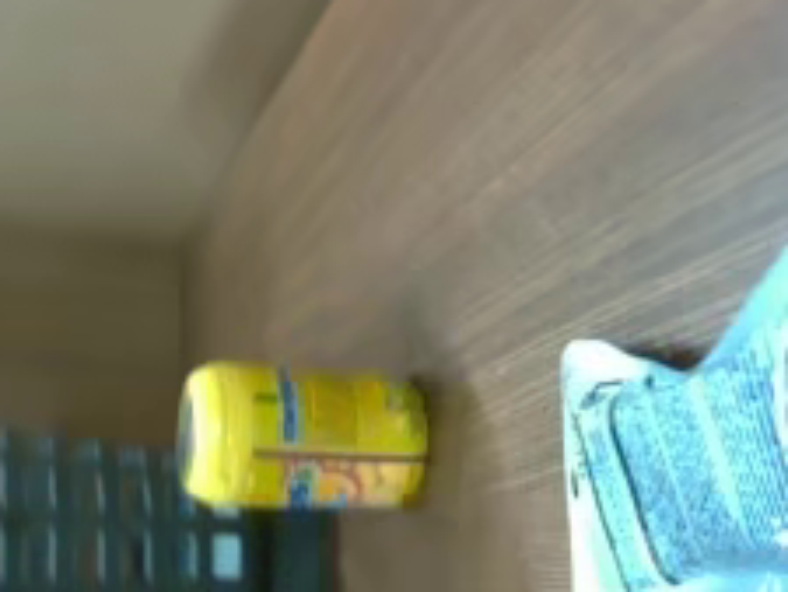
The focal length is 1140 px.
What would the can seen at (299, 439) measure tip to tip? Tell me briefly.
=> I'd guess 3.8 inches.
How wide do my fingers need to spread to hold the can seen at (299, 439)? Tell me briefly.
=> Roughly 2.0 inches.
